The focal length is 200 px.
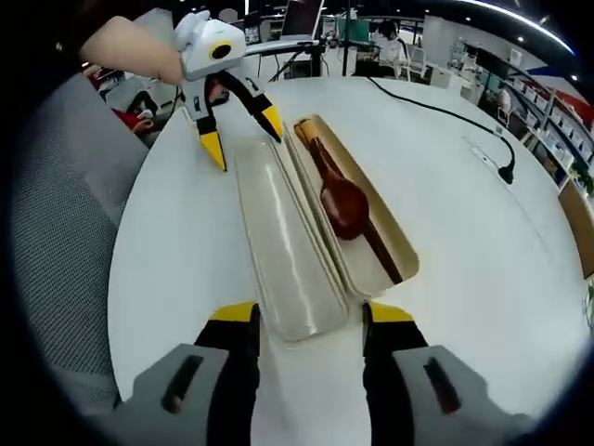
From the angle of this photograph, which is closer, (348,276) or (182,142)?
(348,276)

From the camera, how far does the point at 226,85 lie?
20.2 cm

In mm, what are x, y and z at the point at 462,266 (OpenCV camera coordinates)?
(141, 44, 133)

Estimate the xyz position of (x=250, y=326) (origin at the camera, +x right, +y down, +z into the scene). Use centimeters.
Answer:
(-2.7, 5.2, 8.1)

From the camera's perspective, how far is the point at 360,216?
139mm

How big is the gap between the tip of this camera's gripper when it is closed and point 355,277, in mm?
26

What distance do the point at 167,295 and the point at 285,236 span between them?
0.378 feet

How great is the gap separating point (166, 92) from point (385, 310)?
4450mm

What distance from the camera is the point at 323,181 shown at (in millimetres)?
180

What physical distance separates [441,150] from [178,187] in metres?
0.378

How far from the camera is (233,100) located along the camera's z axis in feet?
1.244

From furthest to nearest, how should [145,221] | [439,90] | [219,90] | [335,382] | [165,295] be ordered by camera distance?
1. [439,90]
2. [219,90]
3. [145,221]
4. [165,295]
5. [335,382]

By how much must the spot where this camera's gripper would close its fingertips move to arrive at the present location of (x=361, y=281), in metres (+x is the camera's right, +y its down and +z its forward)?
(0.027, -0.011, 0.001)

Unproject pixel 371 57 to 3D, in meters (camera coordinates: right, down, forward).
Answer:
(0.734, -1.827, 1.589)

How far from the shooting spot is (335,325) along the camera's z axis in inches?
4.49

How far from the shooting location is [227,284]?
5.21 inches

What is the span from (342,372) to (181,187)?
0.244 meters

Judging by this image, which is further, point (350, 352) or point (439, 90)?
point (439, 90)

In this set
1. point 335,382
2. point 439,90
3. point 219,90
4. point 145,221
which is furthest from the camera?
point 439,90

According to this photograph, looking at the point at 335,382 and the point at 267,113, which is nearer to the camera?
the point at 335,382

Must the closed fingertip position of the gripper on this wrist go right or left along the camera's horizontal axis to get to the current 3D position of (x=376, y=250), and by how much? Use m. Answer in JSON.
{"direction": "right", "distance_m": 0.041}

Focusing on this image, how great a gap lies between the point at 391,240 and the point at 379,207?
0.093 ft

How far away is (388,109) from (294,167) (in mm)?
274

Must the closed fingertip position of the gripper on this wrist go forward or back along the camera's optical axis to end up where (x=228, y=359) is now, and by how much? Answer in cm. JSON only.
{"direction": "back", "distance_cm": 7.3}

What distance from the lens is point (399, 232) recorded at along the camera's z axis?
5.19 inches

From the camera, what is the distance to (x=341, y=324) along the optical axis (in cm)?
11.4

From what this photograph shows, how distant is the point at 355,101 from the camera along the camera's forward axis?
1.135 feet
